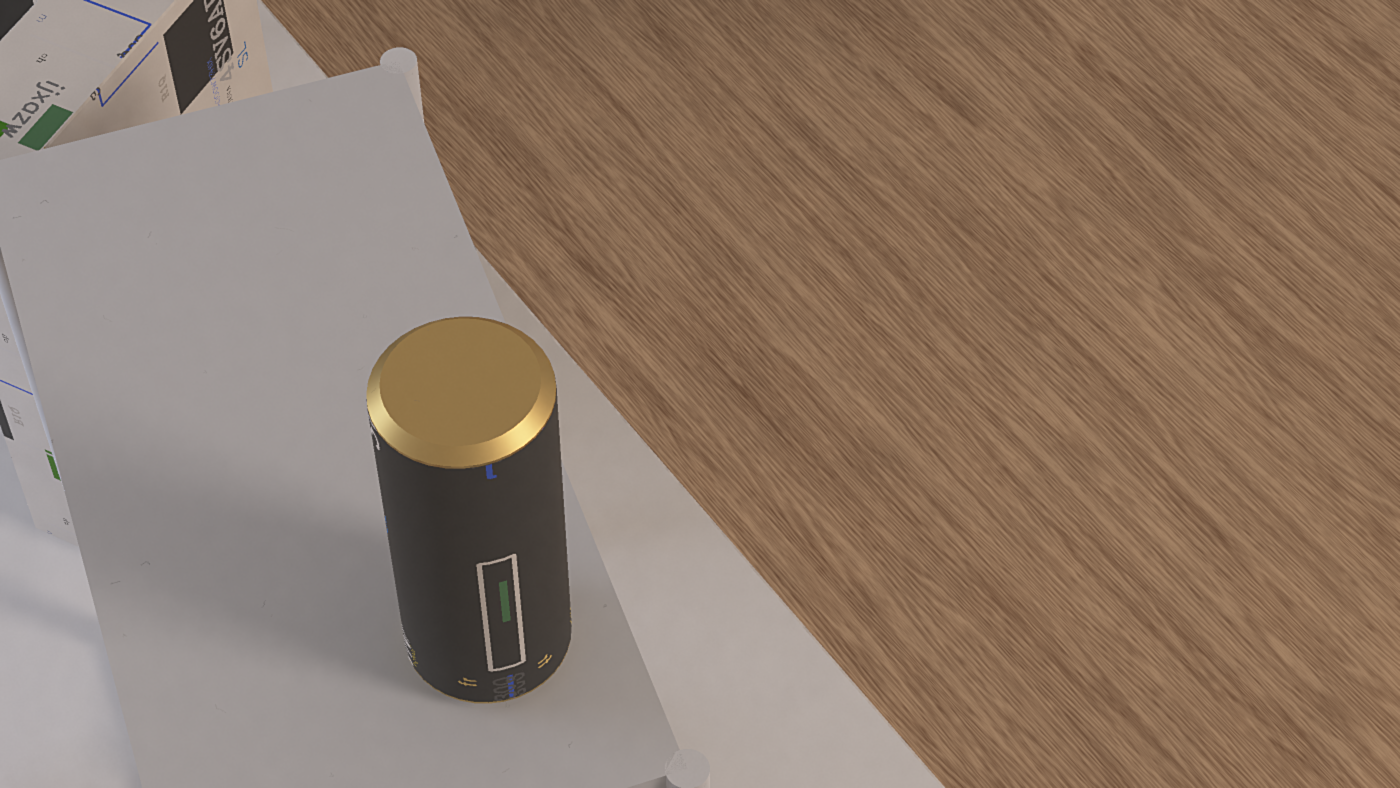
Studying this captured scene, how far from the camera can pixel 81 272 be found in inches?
36.35

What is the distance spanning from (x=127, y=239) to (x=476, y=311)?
0.429 ft

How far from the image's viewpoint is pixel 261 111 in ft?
3.19

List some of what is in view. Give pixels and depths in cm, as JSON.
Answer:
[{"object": "can", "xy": [473, 505], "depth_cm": 72.7}]

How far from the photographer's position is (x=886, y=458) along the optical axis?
2.05 meters

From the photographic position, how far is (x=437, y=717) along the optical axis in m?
0.81

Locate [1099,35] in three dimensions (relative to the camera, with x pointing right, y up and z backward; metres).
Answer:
(0.359, 0.322, -2.342)

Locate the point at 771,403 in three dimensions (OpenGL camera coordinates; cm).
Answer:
(5.7, -0.8, -208.6)

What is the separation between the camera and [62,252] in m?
0.93

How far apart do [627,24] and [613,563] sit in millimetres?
1176

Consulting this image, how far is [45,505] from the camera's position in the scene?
48.53 inches

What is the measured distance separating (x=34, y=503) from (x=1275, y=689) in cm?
102.7

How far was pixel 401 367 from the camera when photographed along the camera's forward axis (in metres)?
0.73

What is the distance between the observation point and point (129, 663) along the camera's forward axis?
82.5 centimetres

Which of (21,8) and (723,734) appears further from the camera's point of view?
(21,8)

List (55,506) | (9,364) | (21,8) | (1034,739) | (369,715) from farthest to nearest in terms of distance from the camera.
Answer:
(1034,739) > (21,8) > (55,506) > (9,364) > (369,715)

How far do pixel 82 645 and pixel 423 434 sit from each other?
0.56 meters

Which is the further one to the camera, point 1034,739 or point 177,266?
point 1034,739
